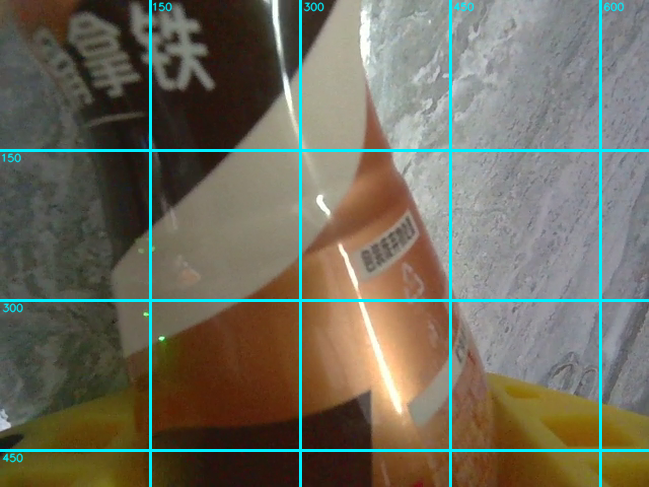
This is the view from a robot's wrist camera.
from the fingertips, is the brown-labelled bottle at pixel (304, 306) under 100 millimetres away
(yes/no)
yes
